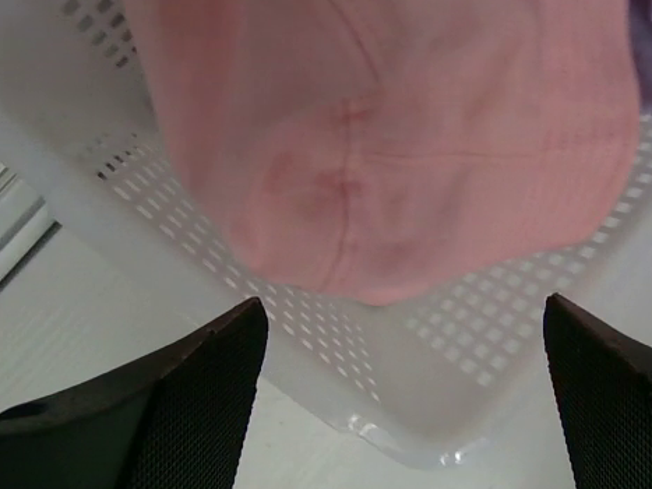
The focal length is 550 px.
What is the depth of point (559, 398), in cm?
13.5
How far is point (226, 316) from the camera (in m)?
0.130
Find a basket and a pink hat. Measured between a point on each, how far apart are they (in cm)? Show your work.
Basket: pixel (422, 377), depth ≈ 27.7 cm
Pink hat: pixel (394, 85), depth ≈ 18.8 cm
Difference across the image ≈ 12.3 cm
Depth difference = 27.7 - 18.8 = 8.9 cm
Total distance = √(difference across the image² + depth difference²) = √(12.3² + 8.9²) = 15.2 cm
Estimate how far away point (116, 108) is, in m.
0.235
